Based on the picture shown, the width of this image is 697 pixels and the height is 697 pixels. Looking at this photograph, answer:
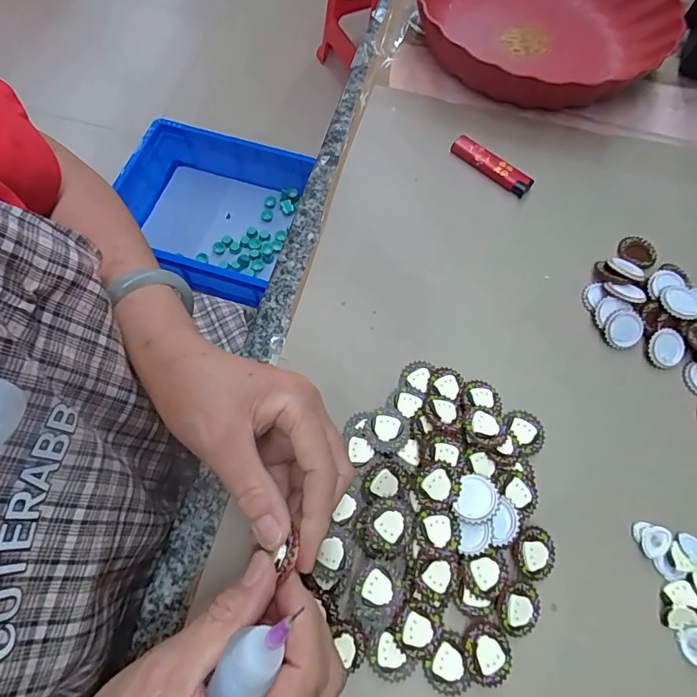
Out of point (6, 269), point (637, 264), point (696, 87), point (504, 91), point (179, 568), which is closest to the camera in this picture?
point (6, 269)

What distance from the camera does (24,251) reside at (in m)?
0.182

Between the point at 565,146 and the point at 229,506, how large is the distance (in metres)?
0.417

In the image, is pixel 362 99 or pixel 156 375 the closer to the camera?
pixel 156 375

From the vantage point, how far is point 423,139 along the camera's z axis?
0.386 meters

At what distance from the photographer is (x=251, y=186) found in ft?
4.203

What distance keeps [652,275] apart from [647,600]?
228 millimetres

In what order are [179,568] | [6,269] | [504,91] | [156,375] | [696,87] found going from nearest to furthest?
[6,269], [156,375], [179,568], [504,91], [696,87]

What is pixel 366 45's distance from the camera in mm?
433

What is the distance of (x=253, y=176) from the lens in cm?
125.2

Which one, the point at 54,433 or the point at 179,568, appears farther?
the point at 179,568

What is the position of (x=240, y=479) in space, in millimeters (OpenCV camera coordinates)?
(-50, 60, 201)

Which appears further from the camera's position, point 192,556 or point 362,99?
point 362,99

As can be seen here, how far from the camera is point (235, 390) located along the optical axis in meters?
0.214

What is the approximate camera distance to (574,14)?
0.489m

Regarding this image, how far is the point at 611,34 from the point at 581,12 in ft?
0.146

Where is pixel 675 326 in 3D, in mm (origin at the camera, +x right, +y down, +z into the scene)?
(239, -17, 327)

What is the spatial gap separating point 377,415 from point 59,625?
18.7 cm

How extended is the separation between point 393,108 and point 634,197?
0.738 ft

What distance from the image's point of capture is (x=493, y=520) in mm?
257

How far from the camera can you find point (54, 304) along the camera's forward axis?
0.643ft

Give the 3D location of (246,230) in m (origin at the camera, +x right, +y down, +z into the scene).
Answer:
(-0.295, -0.340, 1.219)

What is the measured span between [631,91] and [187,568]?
566 mm
